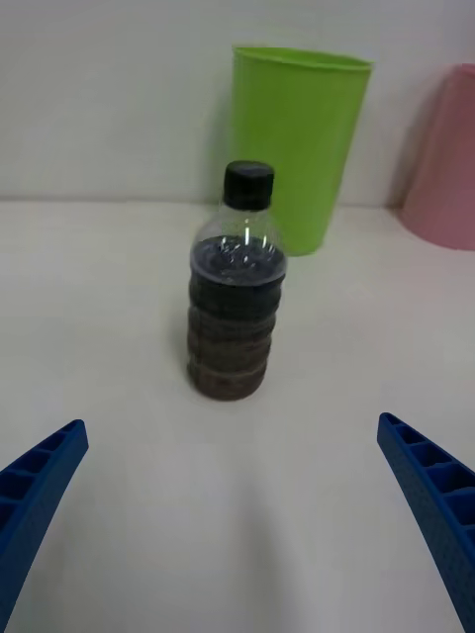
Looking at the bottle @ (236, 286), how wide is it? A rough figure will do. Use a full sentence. The real width of the bottle @ (236, 286) is roughly 6 cm.
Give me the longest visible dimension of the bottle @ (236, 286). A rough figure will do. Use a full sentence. Measured end to end, the bottle @ (236, 286) is approximately 18 cm.
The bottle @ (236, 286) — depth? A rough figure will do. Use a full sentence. The bottle @ (236, 286) lies at roughly 25 cm from the camera.
